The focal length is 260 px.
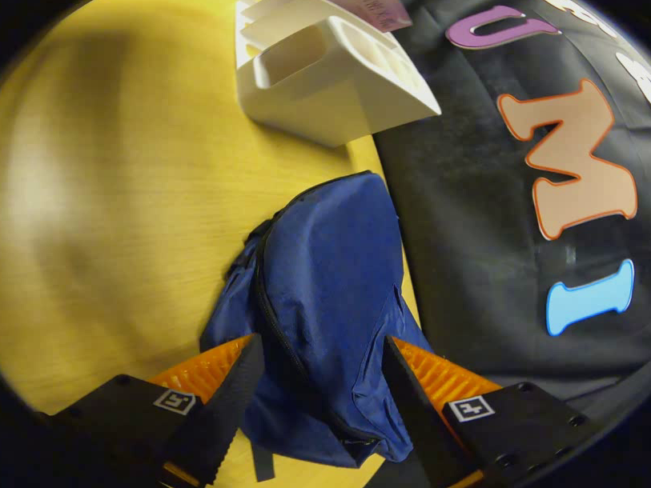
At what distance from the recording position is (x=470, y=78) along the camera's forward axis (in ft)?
1.215

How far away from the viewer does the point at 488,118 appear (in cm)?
38.6

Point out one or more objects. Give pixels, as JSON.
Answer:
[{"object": "schoolbag", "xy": [327, 291]}]

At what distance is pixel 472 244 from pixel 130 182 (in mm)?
563

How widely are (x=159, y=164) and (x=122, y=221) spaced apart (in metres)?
0.052

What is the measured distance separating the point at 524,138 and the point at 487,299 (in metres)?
0.413

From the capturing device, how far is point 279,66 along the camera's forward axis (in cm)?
18.9

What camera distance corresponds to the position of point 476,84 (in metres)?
0.370

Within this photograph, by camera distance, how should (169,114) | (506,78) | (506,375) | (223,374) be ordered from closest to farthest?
(223,374)
(169,114)
(506,78)
(506,375)

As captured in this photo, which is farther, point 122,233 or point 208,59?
point 208,59

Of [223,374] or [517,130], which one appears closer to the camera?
[223,374]

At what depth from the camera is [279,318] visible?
152 millimetres

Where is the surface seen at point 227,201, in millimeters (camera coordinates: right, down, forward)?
(-78, -38, 189)

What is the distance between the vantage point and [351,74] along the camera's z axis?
17.4cm

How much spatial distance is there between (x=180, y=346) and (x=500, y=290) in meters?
0.592

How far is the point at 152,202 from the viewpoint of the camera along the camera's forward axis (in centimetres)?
13.5

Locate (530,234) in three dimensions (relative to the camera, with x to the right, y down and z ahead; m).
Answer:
(0.431, -0.018, 0.410)

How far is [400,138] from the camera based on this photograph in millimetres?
497
